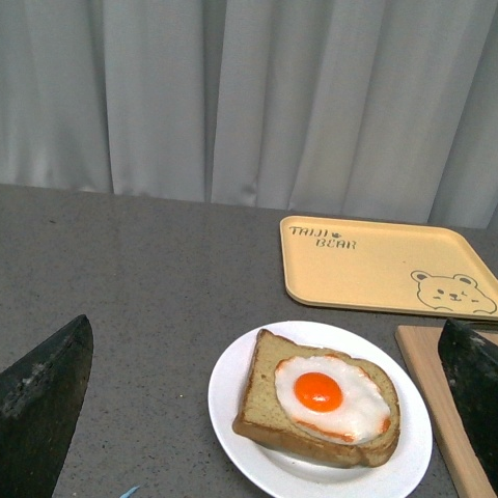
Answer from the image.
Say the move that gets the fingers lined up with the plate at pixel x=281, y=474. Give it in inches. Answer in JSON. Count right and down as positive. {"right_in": 1.4, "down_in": 9.6}
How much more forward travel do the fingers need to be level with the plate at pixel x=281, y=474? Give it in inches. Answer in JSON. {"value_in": 4.6}
